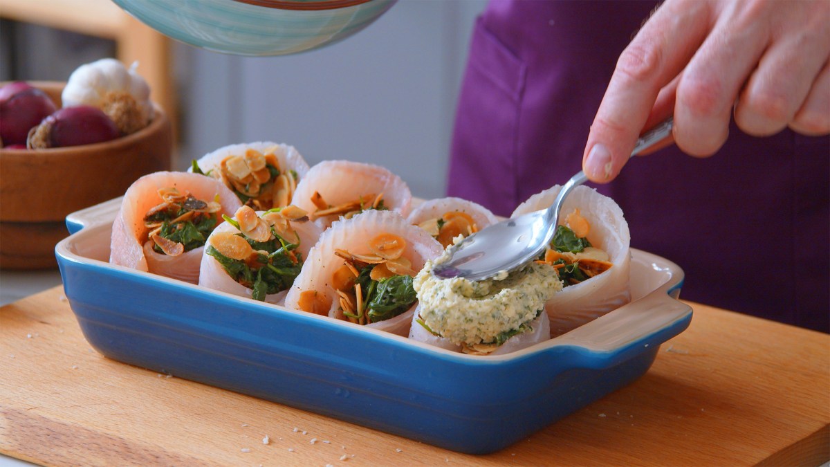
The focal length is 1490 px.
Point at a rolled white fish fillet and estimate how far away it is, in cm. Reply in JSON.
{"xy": [360, 244], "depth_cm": 72.9}
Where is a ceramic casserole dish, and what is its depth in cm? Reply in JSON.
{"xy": [364, 353], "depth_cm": 67.4}
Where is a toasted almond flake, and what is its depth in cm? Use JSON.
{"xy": [358, 257], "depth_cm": 71.9}
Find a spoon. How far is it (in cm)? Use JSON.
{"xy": [520, 231], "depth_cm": 72.2}
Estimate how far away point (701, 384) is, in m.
0.760
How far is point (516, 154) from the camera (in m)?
1.092
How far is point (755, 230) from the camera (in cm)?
99.6
